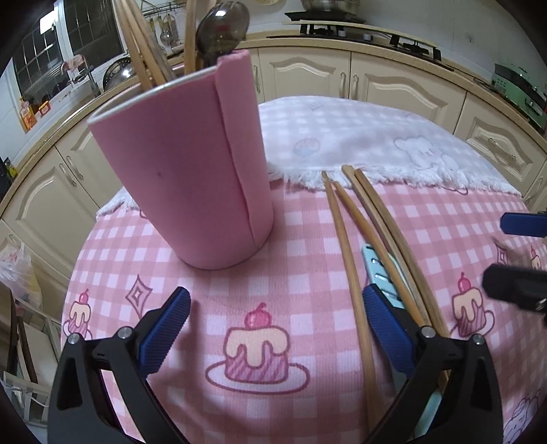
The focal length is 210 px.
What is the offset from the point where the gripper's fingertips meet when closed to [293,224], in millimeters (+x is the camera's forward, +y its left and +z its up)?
(15, -12, 38)

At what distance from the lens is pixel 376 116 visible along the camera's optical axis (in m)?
0.236

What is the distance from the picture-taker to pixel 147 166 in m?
0.064

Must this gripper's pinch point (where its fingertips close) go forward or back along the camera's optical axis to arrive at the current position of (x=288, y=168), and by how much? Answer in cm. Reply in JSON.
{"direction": "forward", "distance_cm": 4.1}

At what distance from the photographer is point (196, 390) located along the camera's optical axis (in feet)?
0.279

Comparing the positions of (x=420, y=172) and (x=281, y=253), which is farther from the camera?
(x=420, y=172)

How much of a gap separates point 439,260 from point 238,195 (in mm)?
141

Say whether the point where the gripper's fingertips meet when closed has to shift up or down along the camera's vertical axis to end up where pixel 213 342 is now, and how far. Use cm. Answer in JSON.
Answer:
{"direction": "down", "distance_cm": 2.9}

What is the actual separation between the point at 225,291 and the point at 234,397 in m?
0.065

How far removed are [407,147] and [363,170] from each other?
86 mm

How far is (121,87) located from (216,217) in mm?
1028

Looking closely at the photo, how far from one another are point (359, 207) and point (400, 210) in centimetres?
3.6

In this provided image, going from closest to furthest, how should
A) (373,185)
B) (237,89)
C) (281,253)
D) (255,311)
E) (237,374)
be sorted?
1. (237,89)
2. (237,374)
3. (255,311)
4. (281,253)
5. (373,185)

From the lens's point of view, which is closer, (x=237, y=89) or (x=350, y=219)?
(x=237, y=89)

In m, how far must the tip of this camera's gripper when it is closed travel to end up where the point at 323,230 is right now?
0.048

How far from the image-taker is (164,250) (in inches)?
5.61

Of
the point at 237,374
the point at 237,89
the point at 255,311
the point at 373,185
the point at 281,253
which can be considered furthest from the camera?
the point at 373,185

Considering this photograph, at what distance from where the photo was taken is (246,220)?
0.361ft

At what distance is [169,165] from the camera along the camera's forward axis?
0.218 feet

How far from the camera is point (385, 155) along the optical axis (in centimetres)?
18.3

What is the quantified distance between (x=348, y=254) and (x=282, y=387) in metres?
0.088

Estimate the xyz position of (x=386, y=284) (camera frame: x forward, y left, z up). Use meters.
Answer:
(0.108, -0.065, -0.033)

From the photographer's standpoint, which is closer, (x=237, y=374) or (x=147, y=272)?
(x=237, y=374)

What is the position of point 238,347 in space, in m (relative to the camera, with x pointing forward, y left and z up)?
(0.101, 0.020, -0.065)

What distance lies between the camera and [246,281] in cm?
12.4

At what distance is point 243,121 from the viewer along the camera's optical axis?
2.97 inches

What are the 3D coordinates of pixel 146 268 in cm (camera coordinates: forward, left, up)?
(13.4, 9.6, -3.0)
